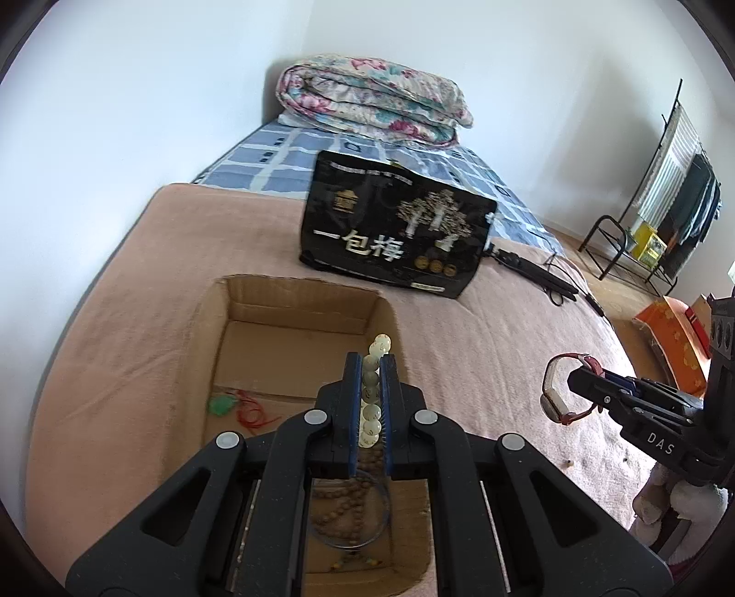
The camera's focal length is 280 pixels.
**Question:** Camera-to-surface at [494, 98] range in millimetres? A rough figure will do.
**Answer:** Approximately 1212 mm.

**Question:** Could you estimate how far the surface at [393, 393] is from the camera in millimetres? A rough figure will do.
**Answer:** Approximately 87 mm.

**Question:** What distance separates the surface at [252, 396] from the camera in millimetres? A rough figure will do.
**Answer:** Approximately 226 mm.

**Question:** What's the range from the camera to the surface at [217, 257] in millimetres? A rough figure will do.
**Answer:** Approximately 339 mm.

**Question:** does the surface at [237, 81] sit further than 300 mm away from the lens
**Answer:** Yep.

**Question:** Which is closer: the surface at [364, 130], the surface at [298, 205]?
**Answer:** The surface at [298, 205].

**Question:** Measure how far the surface at [217, 257] and the surface at [393, 393] are from each other. (in millimetres) A rough figure will do.
**Answer:** Approximately 337 mm.

